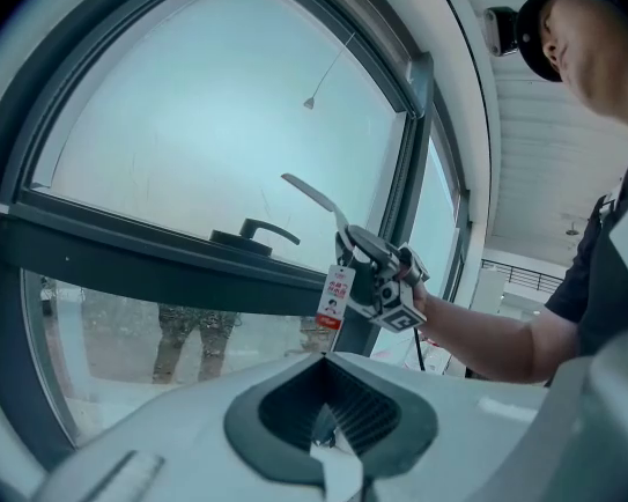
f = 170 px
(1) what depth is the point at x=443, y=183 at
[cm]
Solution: 118.2 cm
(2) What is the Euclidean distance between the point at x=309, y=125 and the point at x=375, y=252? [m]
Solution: 0.355 m
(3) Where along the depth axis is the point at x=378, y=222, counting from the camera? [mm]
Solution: 559 mm
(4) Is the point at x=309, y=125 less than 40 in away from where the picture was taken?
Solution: yes
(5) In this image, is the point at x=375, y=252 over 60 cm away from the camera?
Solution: no
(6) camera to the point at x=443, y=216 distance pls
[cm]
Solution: 125.3 cm
